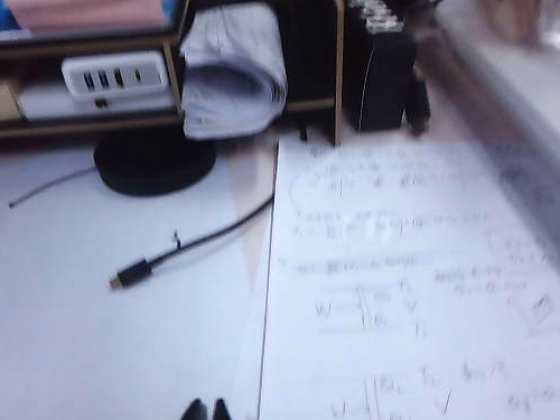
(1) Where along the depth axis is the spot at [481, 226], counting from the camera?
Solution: The distance between the camera and the spot at [481, 226] comes out to 0.347 m.
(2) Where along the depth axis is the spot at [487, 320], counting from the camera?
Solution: The distance between the camera and the spot at [487, 320] comes out to 0.286 m.
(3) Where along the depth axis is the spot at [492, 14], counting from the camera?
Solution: The distance between the camera and the spot at [492, 14] comes out to 0.435 m.
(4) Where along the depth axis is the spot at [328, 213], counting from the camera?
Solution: The distance between the camera and the spot at [328, 213] comes out to 0.366 m.
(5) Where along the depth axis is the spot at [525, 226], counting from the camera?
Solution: The distance between the camera and the spot at [525, 226] comes out to 0.344 m.
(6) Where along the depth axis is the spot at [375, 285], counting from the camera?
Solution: The distance between the camera and the spot at [375, 285] comes out to 0.310 m.
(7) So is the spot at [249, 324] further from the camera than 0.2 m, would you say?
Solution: Yes
